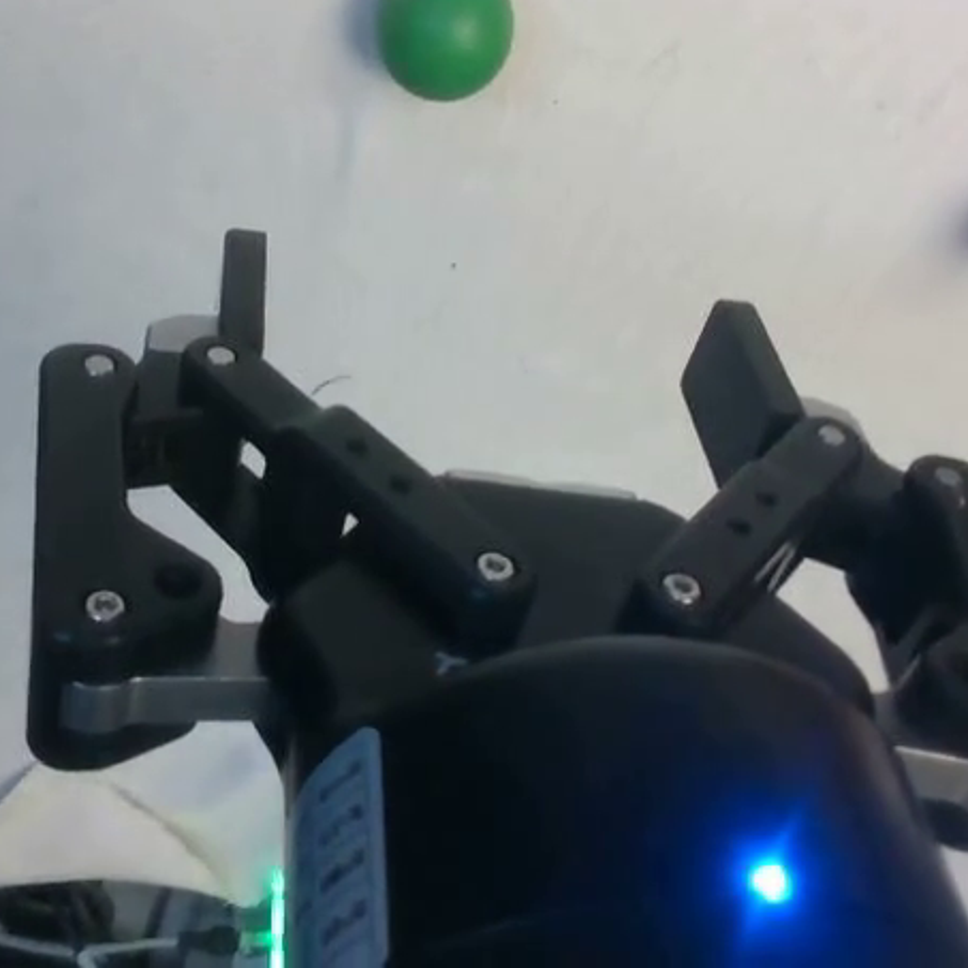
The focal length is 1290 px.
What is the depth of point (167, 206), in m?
0.486
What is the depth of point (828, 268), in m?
0.504
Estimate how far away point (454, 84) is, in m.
0.414
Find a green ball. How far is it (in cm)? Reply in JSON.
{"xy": [443, 18], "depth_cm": 40.0}
